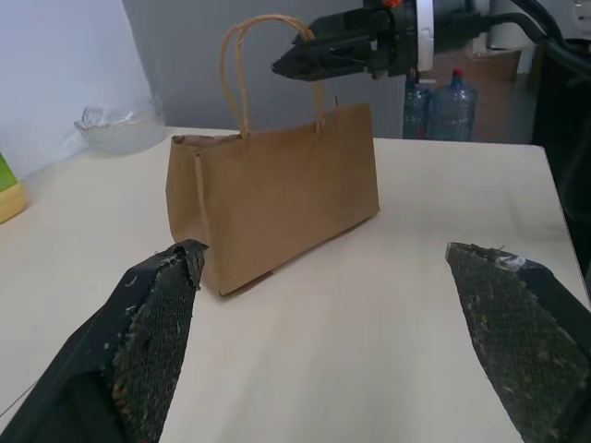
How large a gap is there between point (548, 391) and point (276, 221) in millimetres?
284

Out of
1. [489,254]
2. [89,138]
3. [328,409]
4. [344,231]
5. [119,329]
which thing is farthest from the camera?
[89,138]

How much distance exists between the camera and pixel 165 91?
32.86 inches

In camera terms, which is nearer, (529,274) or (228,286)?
(529,274)

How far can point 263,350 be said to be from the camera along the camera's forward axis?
0.284m

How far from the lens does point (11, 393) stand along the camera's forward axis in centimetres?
27.4

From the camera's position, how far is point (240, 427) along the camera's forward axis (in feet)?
0.767

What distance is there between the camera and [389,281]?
331 millimetres

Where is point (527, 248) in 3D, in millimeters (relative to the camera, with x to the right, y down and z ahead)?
(222, 25, 350)

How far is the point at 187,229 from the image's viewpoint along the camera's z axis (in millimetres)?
313

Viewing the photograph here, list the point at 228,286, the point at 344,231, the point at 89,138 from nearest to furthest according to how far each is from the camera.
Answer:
the point at 228,286
the point at 344,231
the point at 89,138

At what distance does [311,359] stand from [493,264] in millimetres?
216

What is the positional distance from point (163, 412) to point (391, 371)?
217 millimetres

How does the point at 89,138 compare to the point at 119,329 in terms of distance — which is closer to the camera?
the point at 119,329

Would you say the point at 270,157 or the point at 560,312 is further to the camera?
the point at 270,157

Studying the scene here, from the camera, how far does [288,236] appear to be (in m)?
0.349

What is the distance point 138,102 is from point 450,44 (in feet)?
2.457

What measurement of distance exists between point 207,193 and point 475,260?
23.5 centimetres

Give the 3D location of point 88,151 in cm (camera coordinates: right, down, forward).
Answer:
(-41.7, -14.1, 72.4)

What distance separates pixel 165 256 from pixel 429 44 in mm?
243

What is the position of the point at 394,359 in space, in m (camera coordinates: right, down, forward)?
(0.071, 0.100, 0.264)

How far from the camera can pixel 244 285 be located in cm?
34.8

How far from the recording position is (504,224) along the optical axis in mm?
382
